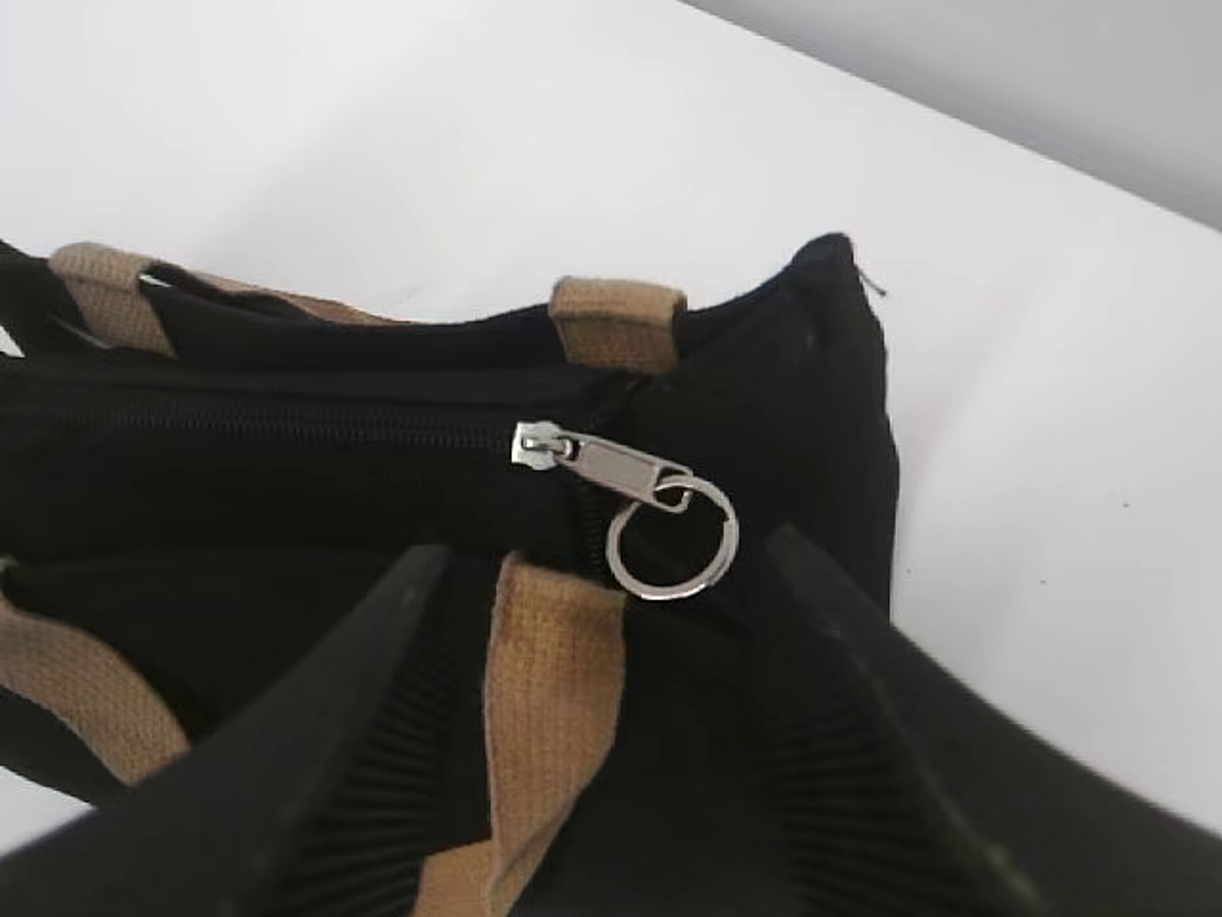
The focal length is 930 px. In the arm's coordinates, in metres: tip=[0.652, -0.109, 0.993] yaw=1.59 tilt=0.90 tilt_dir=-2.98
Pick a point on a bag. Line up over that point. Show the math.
Bag: pixel (642, 698)
Going straight down, the gripper lands at: (655, 699)
Gap right in the picture ≈ -0.003 m
Gap up in the picture ≈ 0.000 m
Picture right, in the arm's axes = (cos(yaw), sin(yaw)) = (cos(1.59), sin(1.59)) = (-0.019, 1.000)
Picture up, in the arm's axes = (-sin(yaw), cos(yaw)) = (-1.000, -0.019)
Move = gap right × picture right + gap up × picture up = -0.003 × (-0.019, 1.000) + 0.000 × (-1.000, -0.019) = (0.000, -0.003) m
Target = tip + move = (0.652, -0.109) + (0.000, -0.003) = (0.652, -0.112) m
Length of the move = √(0.000² + (-0.003)²) = 0.003 m
Lined up before moving (within 0.02 m)? 0.003 < 0.02, so yes
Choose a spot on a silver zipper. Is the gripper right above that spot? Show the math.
Silver zipper: pixel (638, 476)
Going straight down, the gripper lands at: (655, 699)
Gap right in the picture ≈ 0.000 m
Gap up in the picture ≈ 0.036 m
Picture right, in the arm's axes = (cos(yaw), sin(yaw)) = (cos(1.59), sin(1.59)) = (-0.019, 1.000)
Picture up, in the arm's axes = (-sin(yaw), cos(yaw)) = (-1.000, -0.019)
Move = gap right × picture right + gap up × picture up = 0.000 × (-0.019, 1.000) + 0.036 × (-1.000, -0.019) = (-0.036, -0.001) m
Target = tip + move = (0.652, -0.109) + (-0.036, -0.001) = (0.616, -0.110) m
Length of the move = √((-0.036)² + (-0.001)²) = 0.036 m
Lined up (within 0.02 m)? 0.036 ≥ 0.02, so no
